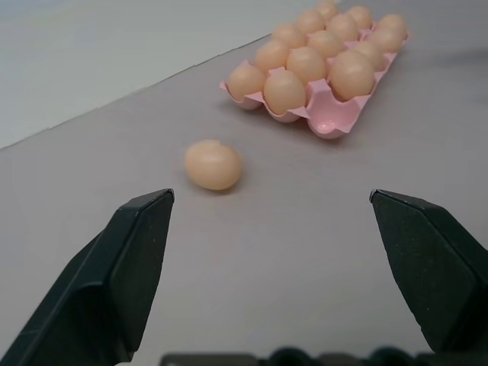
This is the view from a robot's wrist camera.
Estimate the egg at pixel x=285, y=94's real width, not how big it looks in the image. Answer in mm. about 37 mm
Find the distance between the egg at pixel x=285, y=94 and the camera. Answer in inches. about 10.5 in
